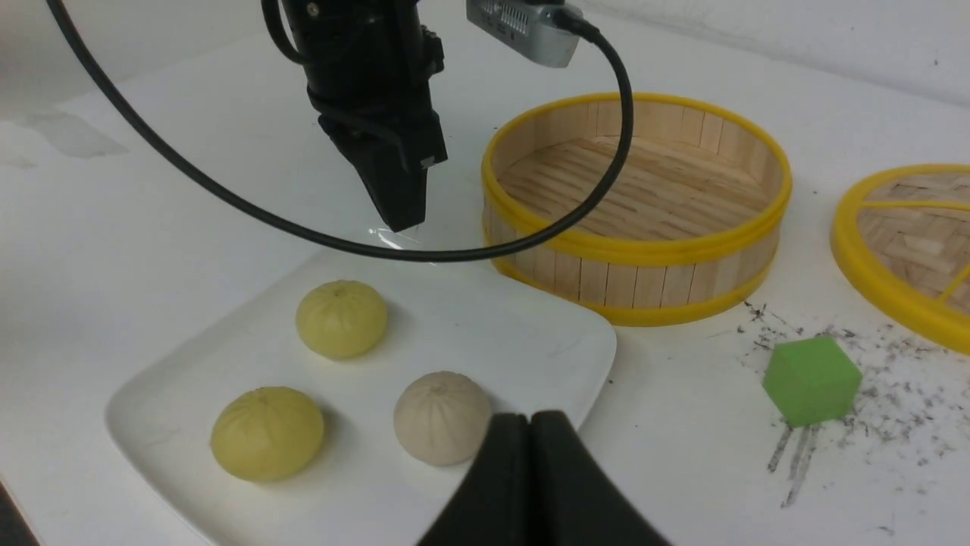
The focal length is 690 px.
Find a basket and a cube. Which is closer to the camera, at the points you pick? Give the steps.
Basket: pixel (661, 260), depth ≈ 41.8 cm
Cube: pixel (813, 378), depth ≈ 36.9 cm
Compare the depths: 36.9 < 41.8
Closer: cube
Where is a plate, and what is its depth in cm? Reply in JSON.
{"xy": [476, 324], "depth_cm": 45.1}
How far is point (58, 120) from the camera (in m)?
0.72
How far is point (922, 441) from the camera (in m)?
0.37
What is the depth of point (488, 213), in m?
0.49
